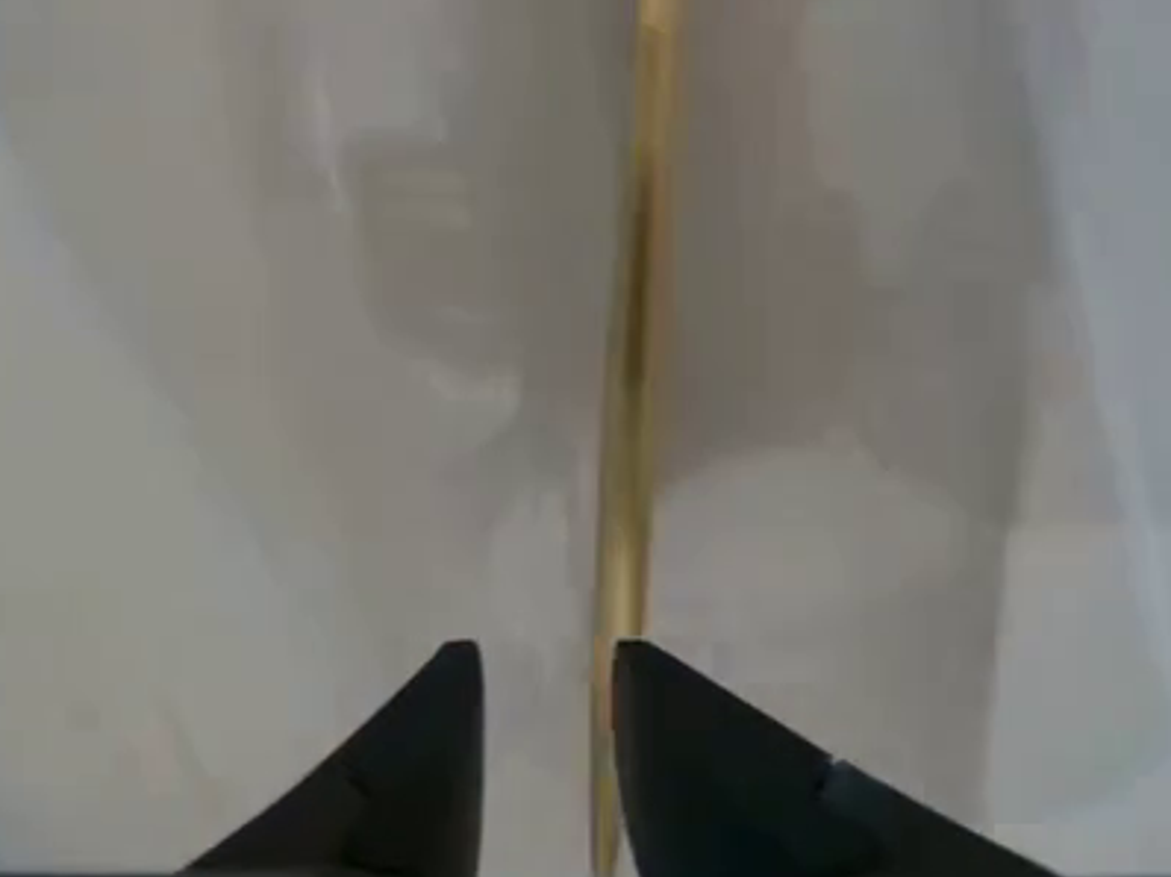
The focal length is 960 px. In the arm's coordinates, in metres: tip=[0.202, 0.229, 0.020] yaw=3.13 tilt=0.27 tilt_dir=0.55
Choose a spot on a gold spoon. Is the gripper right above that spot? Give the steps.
Gold spoon: pixel (631, 419)
Going straight down, the gripper lands at: (592, 544)
Error right in the picture ≈ 0.004 m
Error up in the picture ≈ 0.020 m
Picture right, in the arm's axes = (cos(yaw), sin(yaw)) = (cos(3.13), sin(3.13)) = (-1.000, 0.012)
Picture up, in the arm's axes = (-sin(yaw), cos(yaw)) = (-0.012, -1.000)
Move = error right × picture right + error up × picture up = 0.004 × (-1.000, 0.012) + 0.020 × (-0.012, -1.000) = (-0.004, -0.020) m
Target = tip + move = (0.202, 0.229) + (-0.004, -0.020) = (0.198, 0.209) m
Length of the move = √((-0.004)² + (-0.020)²) = 0.02040 m
Lined up (within 0.02 m)? 0.02040 ≥ 0.02, so no
